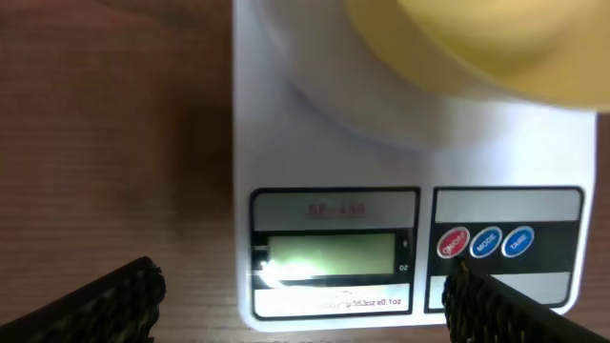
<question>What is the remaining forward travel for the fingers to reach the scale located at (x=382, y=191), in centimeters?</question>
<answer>3.6 cm</answer>
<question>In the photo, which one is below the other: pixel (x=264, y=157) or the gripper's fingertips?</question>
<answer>the gripper's fingertips</answer>
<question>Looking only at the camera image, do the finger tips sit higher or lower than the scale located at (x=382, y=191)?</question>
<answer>lower</answer>
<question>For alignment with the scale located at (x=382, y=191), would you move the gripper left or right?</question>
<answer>right</answer>
